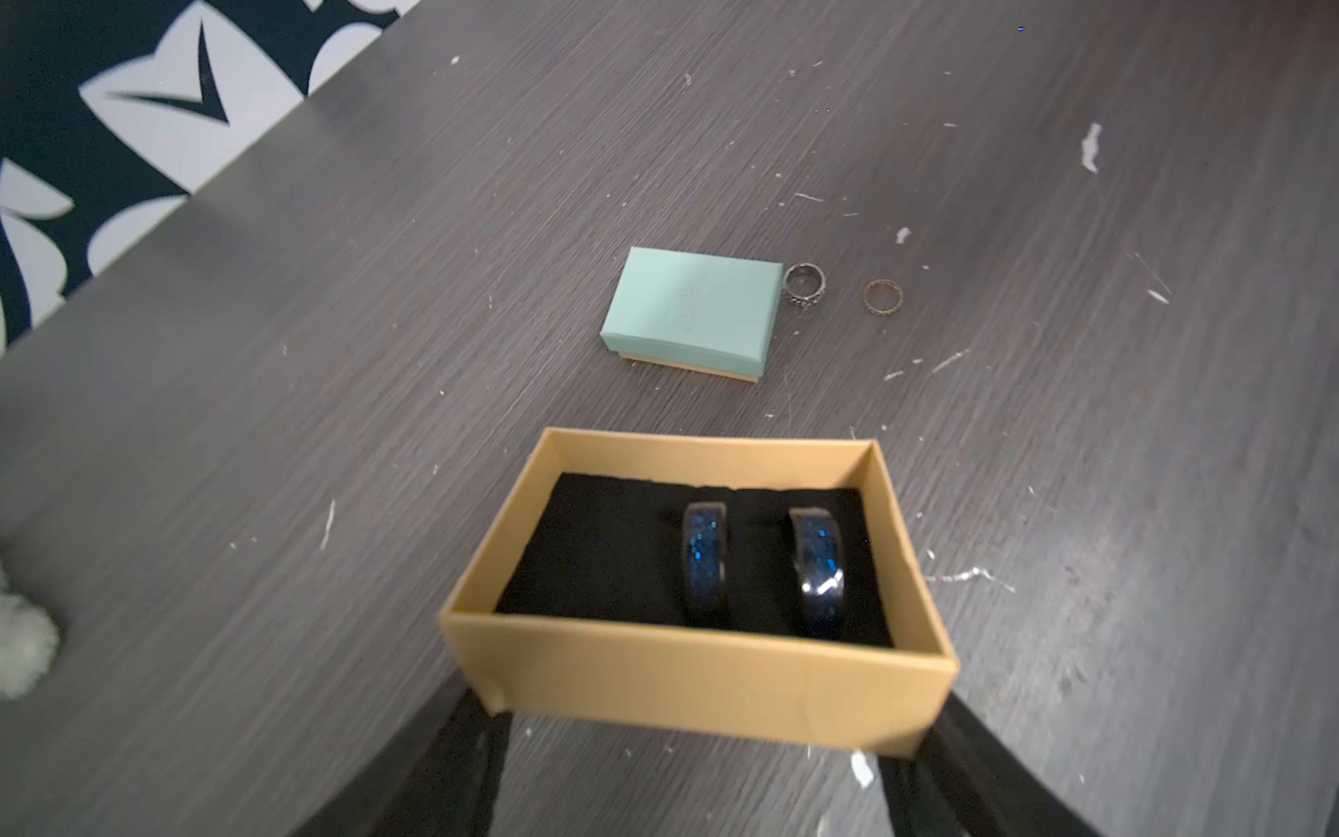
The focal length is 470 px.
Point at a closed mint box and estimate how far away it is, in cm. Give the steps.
Location: (687, 305)
Opposite edges: (613, 294), (774, 323)
Apparent size = √((774 - 613)² + (323 - 294)²) = 164 px
Physical size ≈ 8.1 cm
Distance from the camera = focal length × physical size / apparent size = 470 × 8.1 / 164 = 23.2 cm
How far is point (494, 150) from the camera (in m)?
0.344
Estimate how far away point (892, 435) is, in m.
0.212
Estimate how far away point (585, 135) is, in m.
0.332
